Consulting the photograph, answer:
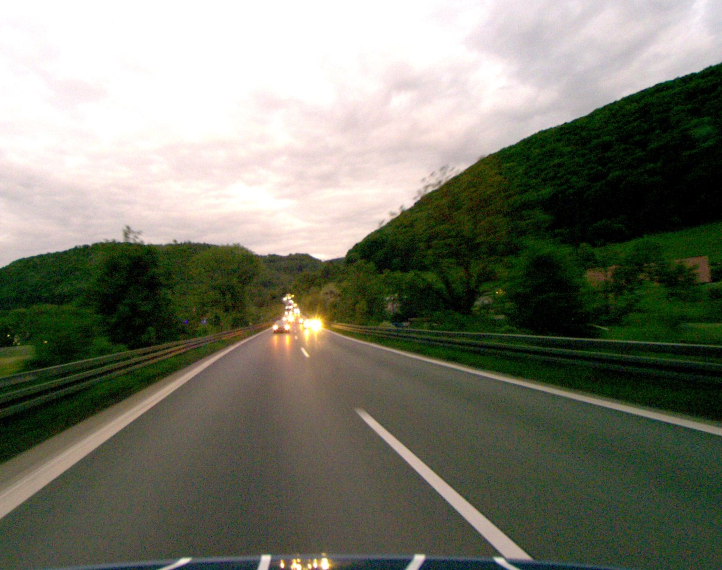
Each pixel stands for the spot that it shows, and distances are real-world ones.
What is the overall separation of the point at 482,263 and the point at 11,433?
37.1m

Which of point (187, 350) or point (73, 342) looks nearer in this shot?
point (187, 350)

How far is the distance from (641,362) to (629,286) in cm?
8297

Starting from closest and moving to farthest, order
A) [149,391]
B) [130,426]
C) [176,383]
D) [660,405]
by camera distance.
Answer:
[130,426], [660,405], [149,391], [176,383]

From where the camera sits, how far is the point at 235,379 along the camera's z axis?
1252 centimetres

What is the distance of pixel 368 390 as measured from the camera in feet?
35.0

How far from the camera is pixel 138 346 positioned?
28.9 metres

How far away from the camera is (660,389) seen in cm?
871

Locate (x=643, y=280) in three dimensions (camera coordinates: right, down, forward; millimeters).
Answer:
(42808, -146, 82638)

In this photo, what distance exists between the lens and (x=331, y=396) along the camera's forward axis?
386 inches

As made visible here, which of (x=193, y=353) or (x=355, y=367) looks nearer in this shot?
(x=355, y=367)

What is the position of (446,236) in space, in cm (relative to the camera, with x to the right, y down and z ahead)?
(560, -332, 3444)

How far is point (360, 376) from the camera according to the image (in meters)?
13.3

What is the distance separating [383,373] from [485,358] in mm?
3247

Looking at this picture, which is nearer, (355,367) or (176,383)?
(176,383)

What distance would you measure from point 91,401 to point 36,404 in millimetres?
914

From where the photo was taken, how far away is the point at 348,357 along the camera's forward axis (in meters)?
19.3

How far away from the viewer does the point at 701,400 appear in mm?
8008

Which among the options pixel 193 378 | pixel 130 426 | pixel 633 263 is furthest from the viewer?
pixel 633 263

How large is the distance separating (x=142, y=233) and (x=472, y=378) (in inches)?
1428

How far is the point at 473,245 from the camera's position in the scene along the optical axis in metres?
37.5

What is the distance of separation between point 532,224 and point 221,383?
1120 inches

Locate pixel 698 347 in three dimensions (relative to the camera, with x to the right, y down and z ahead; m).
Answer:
(8.36, 1.69, 13.60)
